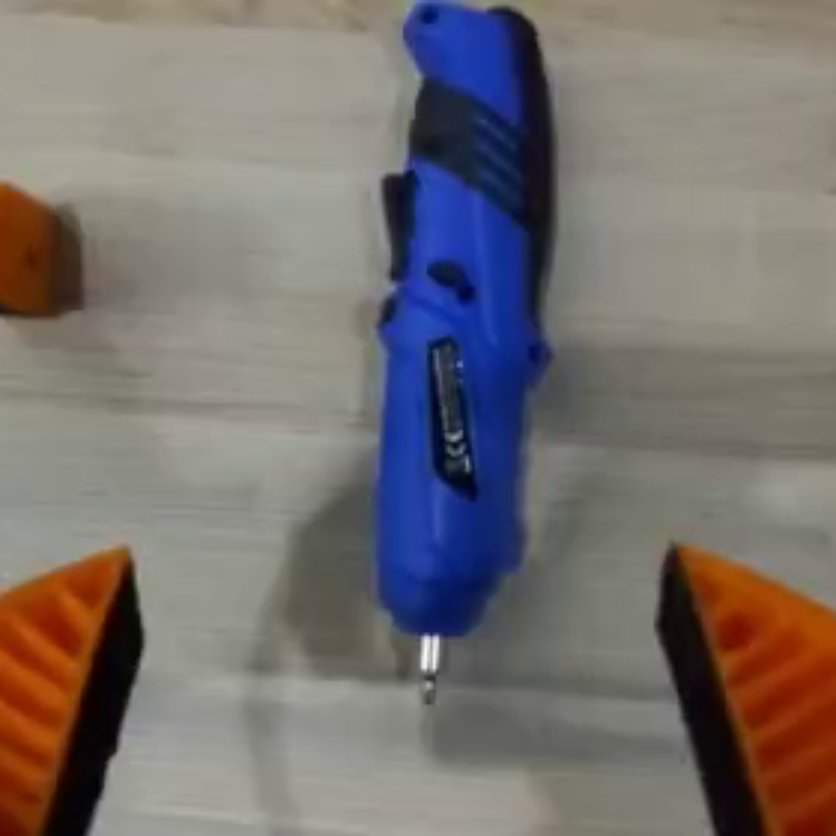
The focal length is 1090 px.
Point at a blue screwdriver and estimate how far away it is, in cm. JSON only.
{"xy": [443, 332], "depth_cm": 34.1}
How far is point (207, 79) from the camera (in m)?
0.38
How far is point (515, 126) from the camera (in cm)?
34.1
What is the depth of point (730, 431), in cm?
37.8
